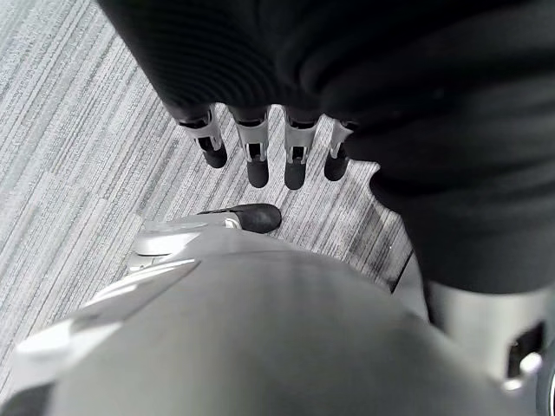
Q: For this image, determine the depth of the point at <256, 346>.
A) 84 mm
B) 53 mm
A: A
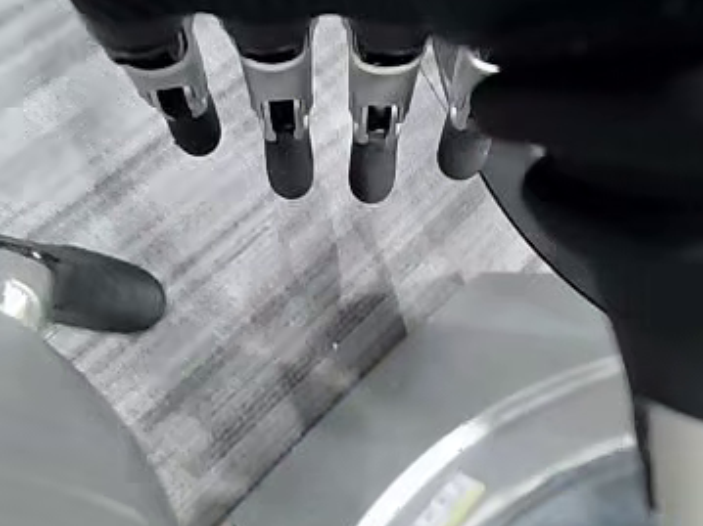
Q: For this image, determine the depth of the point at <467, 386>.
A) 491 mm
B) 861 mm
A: A
